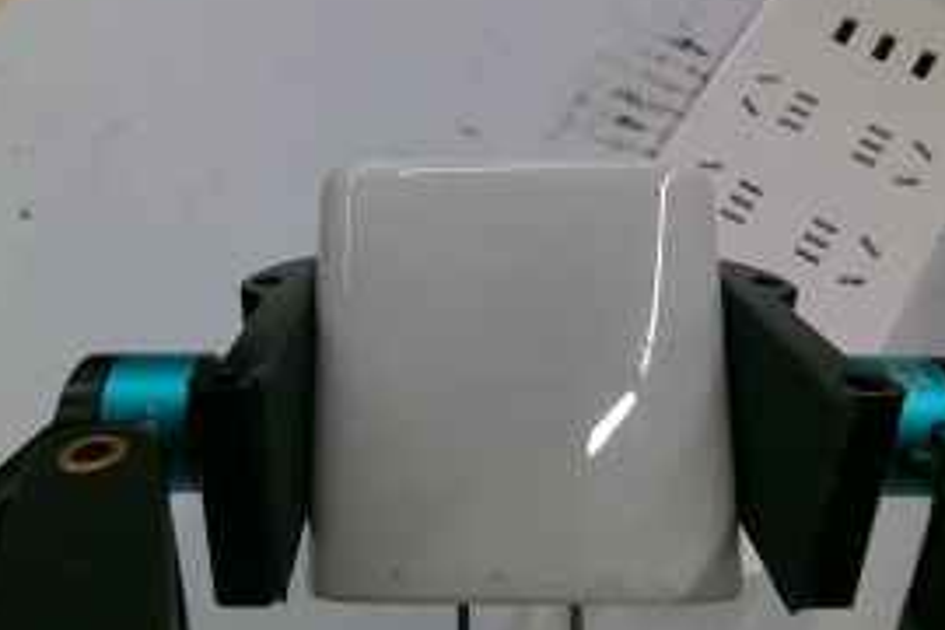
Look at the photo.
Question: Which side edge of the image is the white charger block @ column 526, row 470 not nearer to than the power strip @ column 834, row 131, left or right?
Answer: right

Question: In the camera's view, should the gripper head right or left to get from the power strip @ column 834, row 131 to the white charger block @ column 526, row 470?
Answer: left

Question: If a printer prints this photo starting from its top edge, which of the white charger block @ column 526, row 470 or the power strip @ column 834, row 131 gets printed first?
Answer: the power strip

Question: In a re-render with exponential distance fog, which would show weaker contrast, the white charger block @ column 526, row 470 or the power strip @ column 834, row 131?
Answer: the power strip

